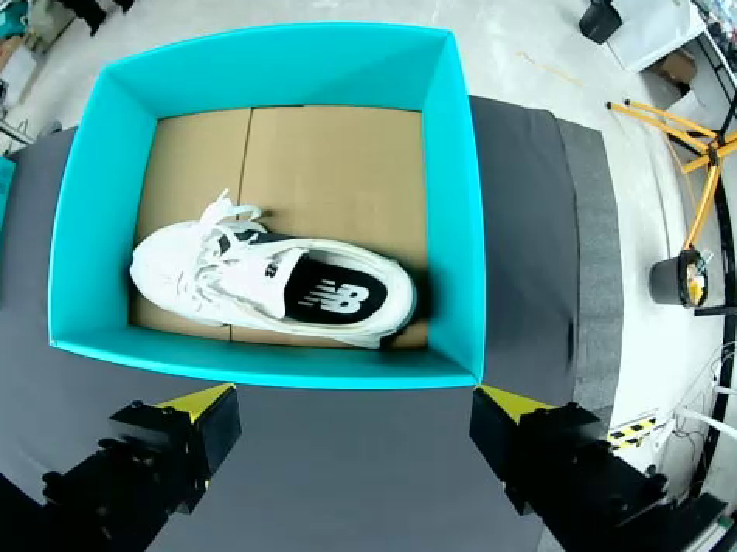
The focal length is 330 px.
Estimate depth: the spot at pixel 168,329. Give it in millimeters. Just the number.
321
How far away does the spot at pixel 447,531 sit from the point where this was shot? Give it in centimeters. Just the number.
32.2
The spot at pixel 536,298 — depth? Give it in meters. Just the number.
0.355
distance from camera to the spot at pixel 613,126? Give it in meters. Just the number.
1.247
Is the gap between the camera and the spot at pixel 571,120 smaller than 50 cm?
Nope.
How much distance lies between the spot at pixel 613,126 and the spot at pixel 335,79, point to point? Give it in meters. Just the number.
1.757
